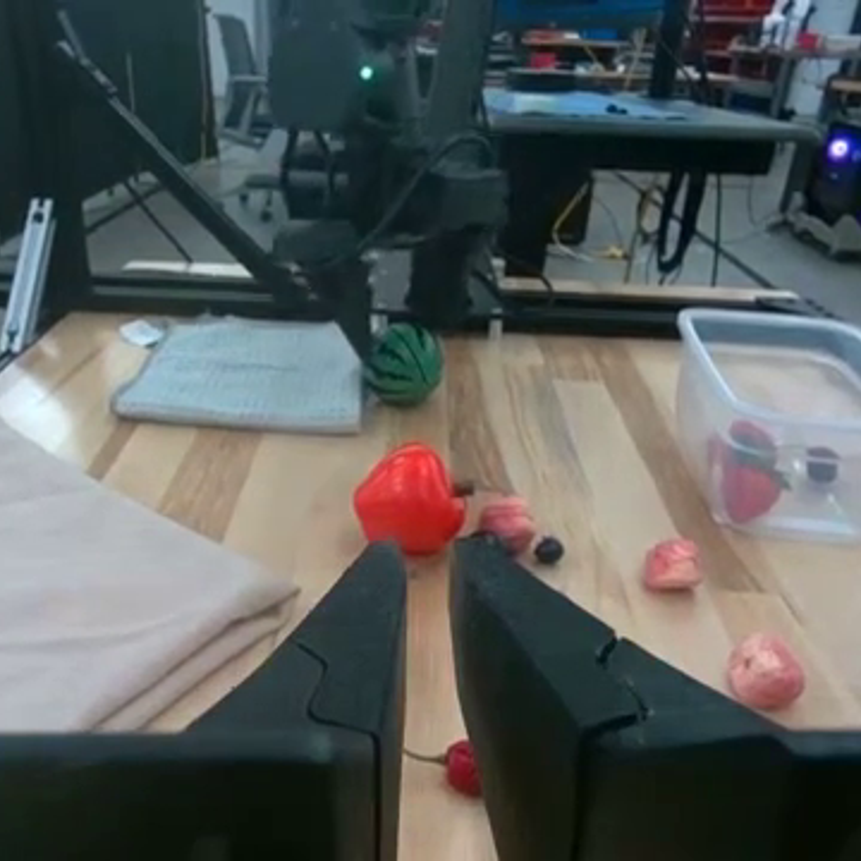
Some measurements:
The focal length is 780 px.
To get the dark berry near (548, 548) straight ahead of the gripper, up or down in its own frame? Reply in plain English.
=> It's down in the gripper's frame.
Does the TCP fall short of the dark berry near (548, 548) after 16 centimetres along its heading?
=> Yes.
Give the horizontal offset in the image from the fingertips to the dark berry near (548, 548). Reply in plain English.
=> 9.4 centimetres to the right, roughly.
